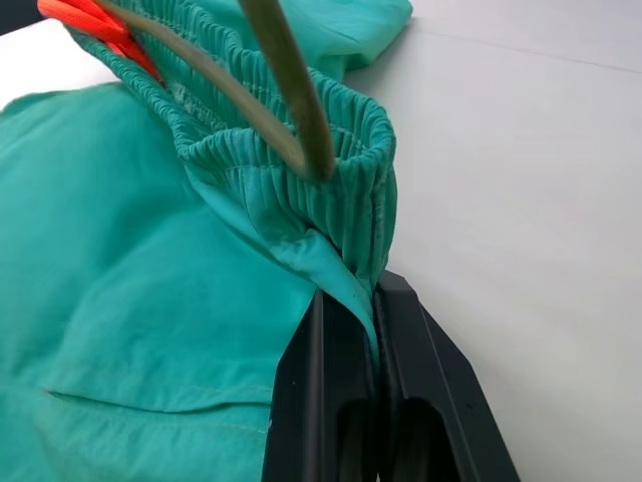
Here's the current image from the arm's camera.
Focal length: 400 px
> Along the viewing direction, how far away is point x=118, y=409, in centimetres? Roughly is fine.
roughly 10 centimetres
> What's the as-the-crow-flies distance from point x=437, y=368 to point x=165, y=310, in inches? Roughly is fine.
roughly 3 inches
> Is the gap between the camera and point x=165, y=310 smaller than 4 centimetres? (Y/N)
N
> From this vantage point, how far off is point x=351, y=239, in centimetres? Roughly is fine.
roughly 7 centimetres
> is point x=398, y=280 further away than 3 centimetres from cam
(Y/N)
Y
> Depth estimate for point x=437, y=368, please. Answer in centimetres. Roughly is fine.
roughly 6 centimetres
